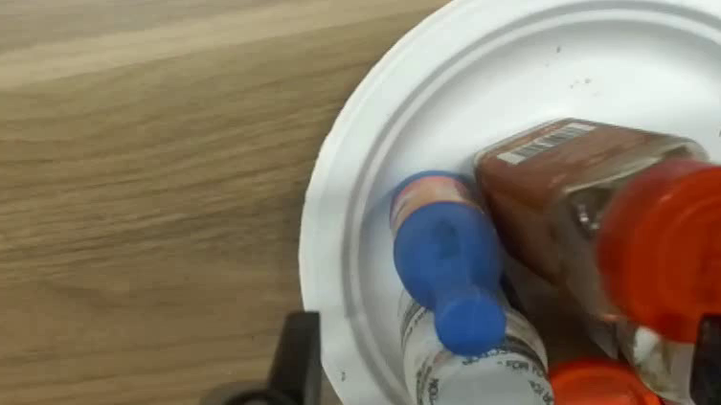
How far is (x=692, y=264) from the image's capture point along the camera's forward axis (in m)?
0.148

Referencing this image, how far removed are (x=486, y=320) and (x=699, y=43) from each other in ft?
0.442

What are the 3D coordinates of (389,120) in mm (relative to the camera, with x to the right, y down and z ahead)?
(10, -28, 246)

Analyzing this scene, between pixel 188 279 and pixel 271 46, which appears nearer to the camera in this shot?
pixel 271 46

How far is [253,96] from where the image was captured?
263mm

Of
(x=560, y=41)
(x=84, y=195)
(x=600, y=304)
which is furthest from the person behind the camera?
(x=84, y=195)

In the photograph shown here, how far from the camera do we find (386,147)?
25.2 centimetres

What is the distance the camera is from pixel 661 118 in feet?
0.857

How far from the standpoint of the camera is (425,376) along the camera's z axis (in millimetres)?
204

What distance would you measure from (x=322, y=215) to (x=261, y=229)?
0.113ft

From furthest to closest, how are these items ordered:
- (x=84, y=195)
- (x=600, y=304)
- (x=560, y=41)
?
(x=84, y=195)
(x=560, y=41)
(x=600, y=304)

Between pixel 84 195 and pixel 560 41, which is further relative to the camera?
pixel 84 195

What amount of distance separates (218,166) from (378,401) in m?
0.111

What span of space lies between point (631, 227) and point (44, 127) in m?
0.213

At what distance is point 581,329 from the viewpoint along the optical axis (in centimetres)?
25.5

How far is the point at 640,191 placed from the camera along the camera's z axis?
15.4 cm

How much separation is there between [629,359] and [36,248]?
22.3 cm

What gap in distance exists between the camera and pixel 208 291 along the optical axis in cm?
28.3

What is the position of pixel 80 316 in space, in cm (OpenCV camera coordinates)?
(-11.4, 4.7, 28.6)

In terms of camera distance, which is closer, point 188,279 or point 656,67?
point 656,67

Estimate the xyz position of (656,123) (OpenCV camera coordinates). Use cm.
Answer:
(11.1, -3.0, 26.2)

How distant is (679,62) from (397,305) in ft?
0.444

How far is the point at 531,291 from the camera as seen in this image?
265 millimetres
